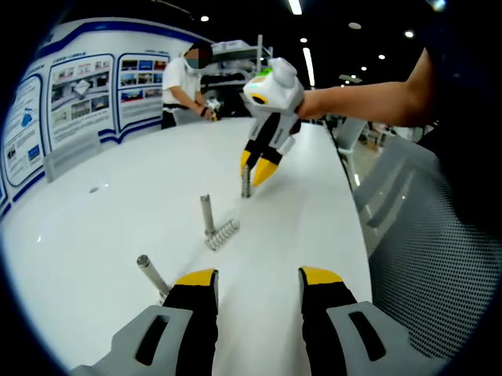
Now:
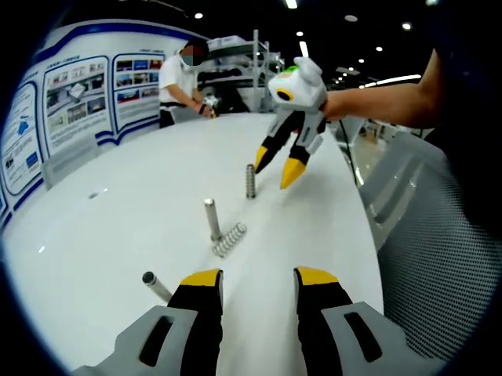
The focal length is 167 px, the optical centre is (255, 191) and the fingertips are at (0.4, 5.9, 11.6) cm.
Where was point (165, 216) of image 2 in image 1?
[162, 211]
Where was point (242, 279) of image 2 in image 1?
[237, 276]
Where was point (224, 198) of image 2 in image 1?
[220, 196]
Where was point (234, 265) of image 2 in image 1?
[227, 260]
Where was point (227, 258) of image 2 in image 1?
[219, 251]
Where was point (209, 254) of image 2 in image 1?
[202, 247]
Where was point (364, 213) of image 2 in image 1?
[356, 214]
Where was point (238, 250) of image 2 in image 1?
[230, 244]
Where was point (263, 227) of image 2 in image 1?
[257, 225]
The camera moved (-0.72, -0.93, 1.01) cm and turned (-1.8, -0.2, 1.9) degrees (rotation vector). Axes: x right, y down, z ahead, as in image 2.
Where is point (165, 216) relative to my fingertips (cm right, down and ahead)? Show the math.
In image 1: (162, 211)
Lens distortion: too large to triangulate
Depth ≈ 23.6 cm
Right of the camera ≈ -14.4 cm
Down from the camera ≈ 4.0 cm
Offset = (right, down, depth) - fingertips = (-14.4, 4.0, 23.6) - (0.4, 5.9, 11.6) = (-14.8, -1.9, 12.0) cm
Between the fingers? no
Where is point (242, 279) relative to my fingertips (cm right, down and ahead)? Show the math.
In image 1: (237, 276)
Lens distortion: small
Corrected for the turn = (237, 276) rotated by (1.8, 0.2, -1.9) degrees = (241, 270)
Shift in y = 270 - 279 = -9 px, too small to triangulate
Depth ≈ 15.6 cm
Right of the camera ≈ -1.3 cm
Down from the camera ≈ 9.1 cm
Offset = (right, down, depth) - fingertips = (-1.3, 9.1, 15.6) - (0.4, 5.9, 11.6) = (-1.7, 3.2, 4.0) cm
Between the fingers? no
